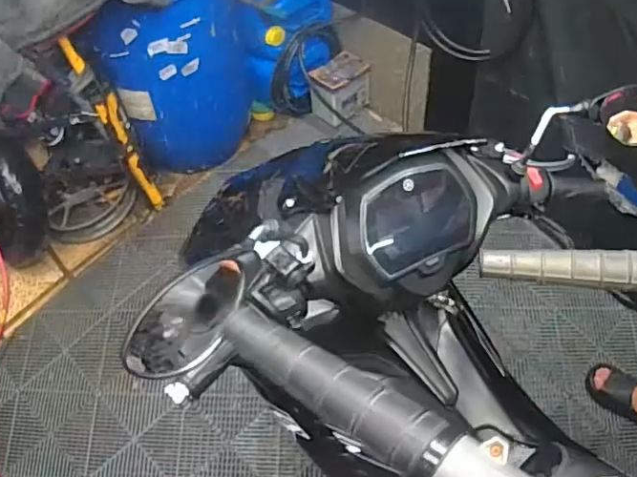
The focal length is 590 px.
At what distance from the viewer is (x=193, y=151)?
1.992 m

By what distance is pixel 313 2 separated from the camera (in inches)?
74.68

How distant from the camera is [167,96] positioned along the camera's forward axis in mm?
1709

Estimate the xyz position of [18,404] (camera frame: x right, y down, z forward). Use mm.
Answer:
(-910, 488, 1566)

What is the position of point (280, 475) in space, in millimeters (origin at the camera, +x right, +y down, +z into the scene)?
(-96, 627, 1468)

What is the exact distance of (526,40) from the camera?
1.456 metres

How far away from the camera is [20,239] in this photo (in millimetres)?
1759

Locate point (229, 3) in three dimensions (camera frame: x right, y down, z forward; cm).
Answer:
(-26.0, -74.2, 171.8)

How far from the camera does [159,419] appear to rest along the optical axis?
1560 mm

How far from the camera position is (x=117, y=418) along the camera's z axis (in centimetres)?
155.5

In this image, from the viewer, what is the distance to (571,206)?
1.754 metres

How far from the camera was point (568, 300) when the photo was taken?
1.745 meters
